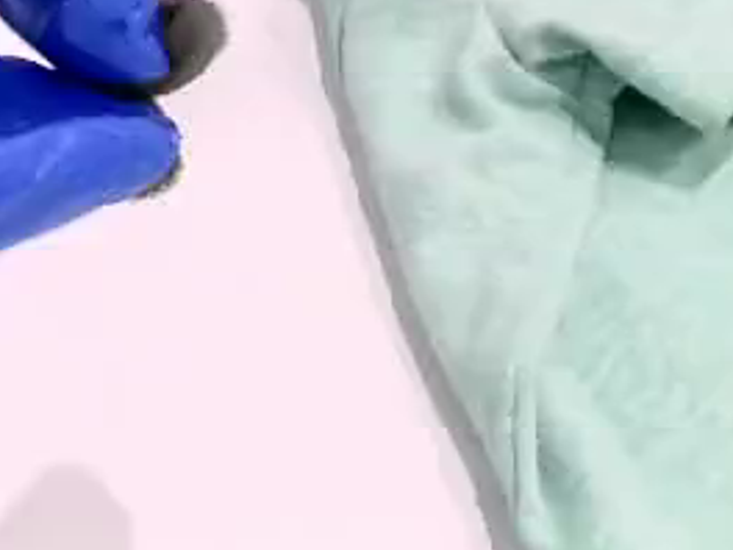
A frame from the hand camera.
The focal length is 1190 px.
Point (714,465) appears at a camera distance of 15.6 centimetres.
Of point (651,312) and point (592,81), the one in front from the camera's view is point (651,312).
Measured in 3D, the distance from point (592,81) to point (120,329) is 9.7 centimetres.
